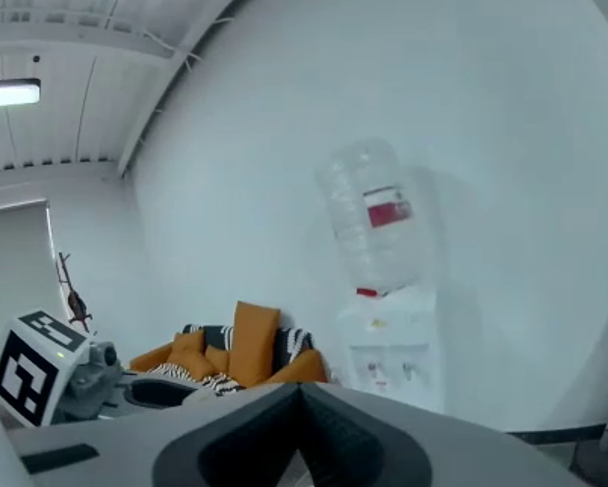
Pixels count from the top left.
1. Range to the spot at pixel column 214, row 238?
Along the camera's viewing axis, the spot at pixel column 214, row 238 is 157 cm out.
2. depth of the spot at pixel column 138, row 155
The distance from the camera to the spot at pixel column 138, row 155 is 238 cm.
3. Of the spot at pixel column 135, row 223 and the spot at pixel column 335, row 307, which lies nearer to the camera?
Checking the spot at pixel column 135, row 223 against the spot at pixel column 335, row 307, the one with less depth is the spot at pixel column 335, row 307.
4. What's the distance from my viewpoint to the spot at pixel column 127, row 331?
The spot at pixel column 127, row 331 sits 214 cm from the camera.
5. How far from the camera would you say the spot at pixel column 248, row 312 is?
From the look of it, the spot at pixel column 248, row 312 is 134 cm from the camera.
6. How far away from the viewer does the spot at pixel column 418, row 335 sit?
From where the picture was taken, the spot at pixel column 418, row 335 is about 55 cm away.
